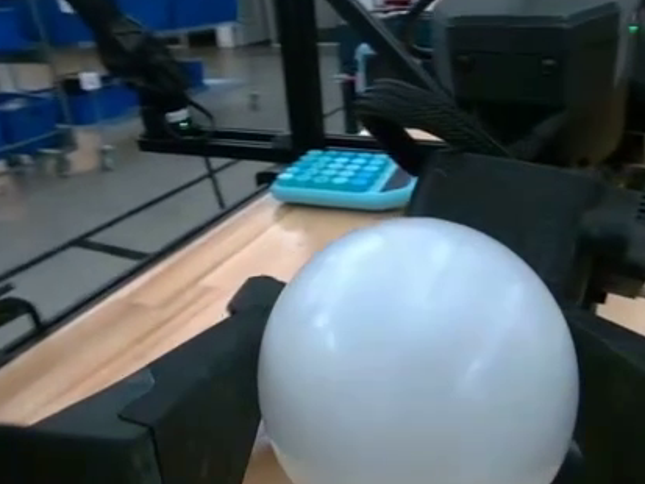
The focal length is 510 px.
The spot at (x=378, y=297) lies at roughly 8 centimeters from the camera.
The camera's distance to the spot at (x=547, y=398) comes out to 8 centimeters.
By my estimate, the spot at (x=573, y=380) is 8 centimeters from the camera.
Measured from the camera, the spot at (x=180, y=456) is 7 centimeters away.
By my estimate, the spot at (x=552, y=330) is 8 centimeters from the camera.
